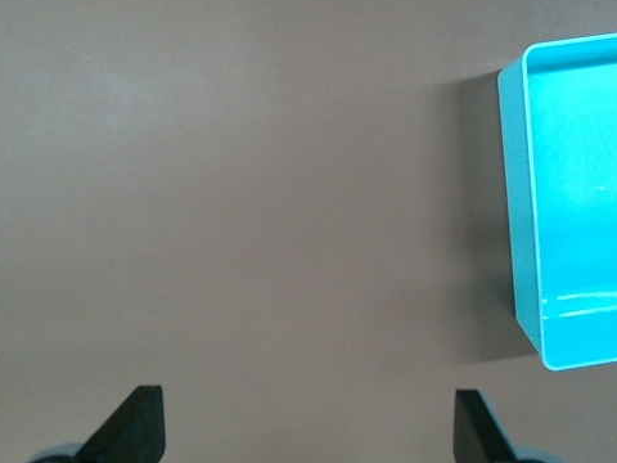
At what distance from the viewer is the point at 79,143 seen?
563 millimetres

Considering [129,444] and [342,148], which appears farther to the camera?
[342,148]

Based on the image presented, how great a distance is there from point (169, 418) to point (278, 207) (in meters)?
0.290

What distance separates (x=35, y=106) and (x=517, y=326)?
60.0cm

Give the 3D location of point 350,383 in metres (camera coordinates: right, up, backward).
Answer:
(0.051, -0.183, -0.600)

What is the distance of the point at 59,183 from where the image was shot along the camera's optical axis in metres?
0.572

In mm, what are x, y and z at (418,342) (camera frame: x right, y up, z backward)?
(131, -132, -587)

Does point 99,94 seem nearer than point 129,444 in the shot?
No

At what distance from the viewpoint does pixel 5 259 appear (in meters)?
0.593

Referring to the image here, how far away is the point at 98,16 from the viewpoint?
53.9 centimetres

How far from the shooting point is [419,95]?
0.534 meters

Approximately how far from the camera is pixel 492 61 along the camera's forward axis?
525 millimetres

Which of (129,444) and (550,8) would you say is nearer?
(129,444)

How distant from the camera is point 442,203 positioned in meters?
0.556

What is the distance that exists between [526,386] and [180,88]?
533 millimetres

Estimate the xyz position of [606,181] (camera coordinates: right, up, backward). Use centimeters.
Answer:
(33.9, 5.6, -53.8)

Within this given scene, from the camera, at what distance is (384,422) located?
1.992 feet

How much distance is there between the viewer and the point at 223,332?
59.6 cm

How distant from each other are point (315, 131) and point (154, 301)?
270 millimetres

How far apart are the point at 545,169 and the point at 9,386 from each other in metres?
0.678

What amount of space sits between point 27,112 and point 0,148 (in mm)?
51
